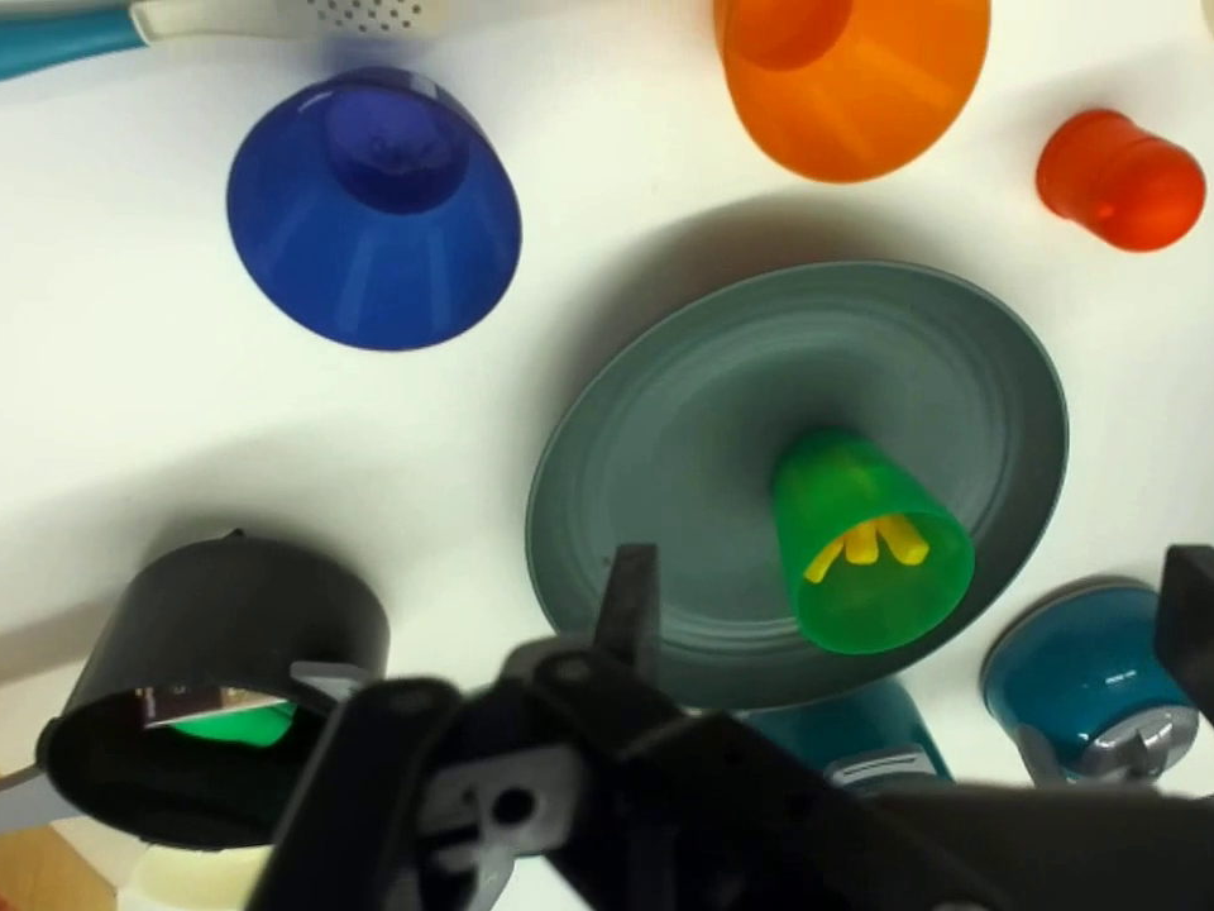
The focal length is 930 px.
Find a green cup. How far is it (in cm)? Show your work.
Location: (882, 602)
Edges: (774, 477), (933, 627)
Size in pixels = √((933 - 774)² + (627 - 477)²) = 219 px
Real size ≈ 9.7 cm
Depth = focal length · real size / size in pixels = 930 · 9.7 / 219 = 41.2 cm
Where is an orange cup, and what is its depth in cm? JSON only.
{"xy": [1118, 179], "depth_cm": 34.0}
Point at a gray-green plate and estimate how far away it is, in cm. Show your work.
Location: (876, 349)
Edges: (534, 584), (1059, 387)
Size in pixels = √((1059 - 534)² + (584 - 387)²) = 561 px
Real size ≈ 24.9 cm
Depth = focal length · real size / size in pixels = 930 · 24.9 / 561 = 41.3 cm
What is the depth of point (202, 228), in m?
0.32
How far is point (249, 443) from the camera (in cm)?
37.5
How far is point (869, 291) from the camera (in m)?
0.38
